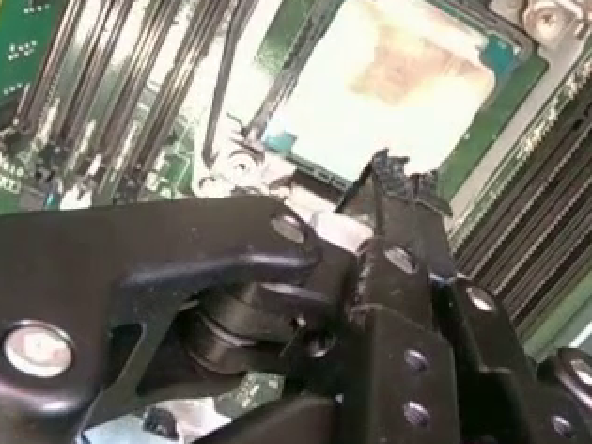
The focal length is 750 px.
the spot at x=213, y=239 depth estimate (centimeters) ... 10
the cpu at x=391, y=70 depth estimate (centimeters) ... 18
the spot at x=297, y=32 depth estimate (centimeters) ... 18
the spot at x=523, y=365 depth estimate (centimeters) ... 11
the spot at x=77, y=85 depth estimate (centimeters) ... 19
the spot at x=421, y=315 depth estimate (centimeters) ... 11
